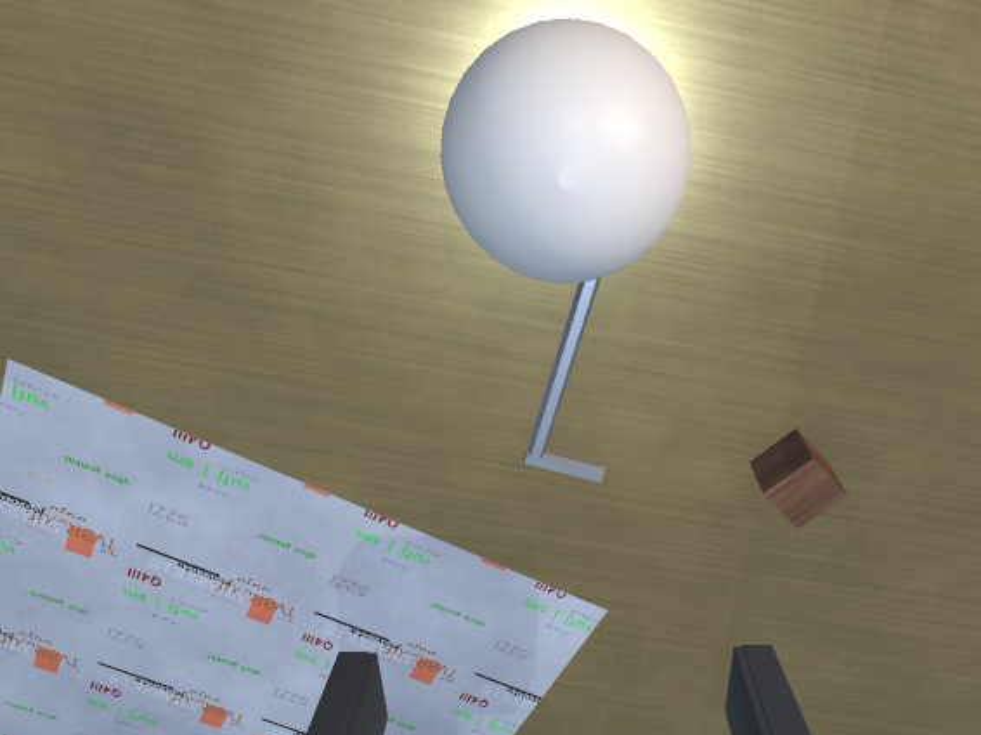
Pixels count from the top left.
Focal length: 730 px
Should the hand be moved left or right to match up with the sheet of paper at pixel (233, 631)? Left.
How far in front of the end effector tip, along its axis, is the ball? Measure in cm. Around 4.9 cm.
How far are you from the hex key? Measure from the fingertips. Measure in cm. Around 10.1 cm.
